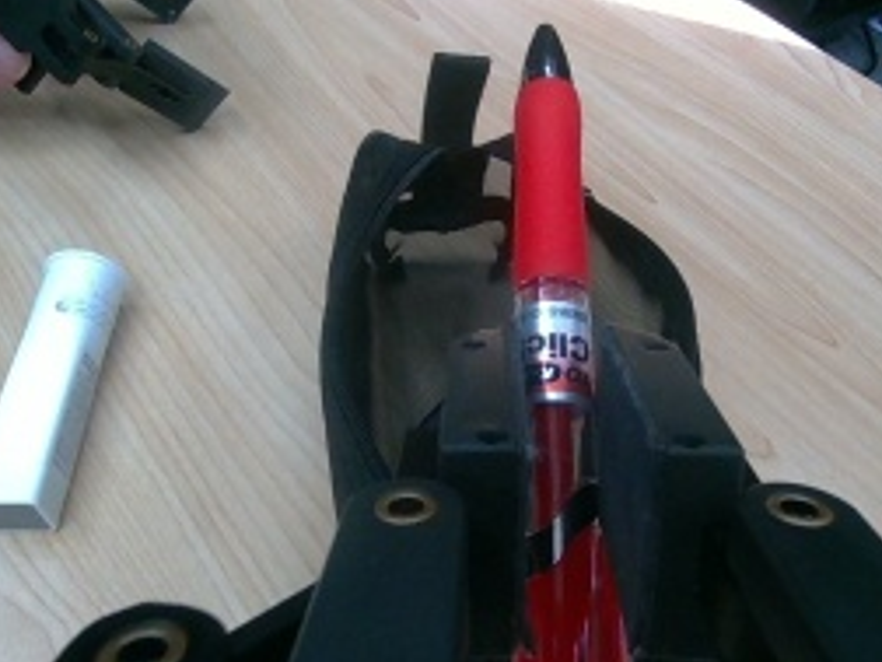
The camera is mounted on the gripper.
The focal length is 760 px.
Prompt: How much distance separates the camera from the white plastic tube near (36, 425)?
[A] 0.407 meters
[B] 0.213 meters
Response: [B] 0.213 meters

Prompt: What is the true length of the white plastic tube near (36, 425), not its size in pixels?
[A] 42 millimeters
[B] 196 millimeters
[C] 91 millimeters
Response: [C] 91 millimeters

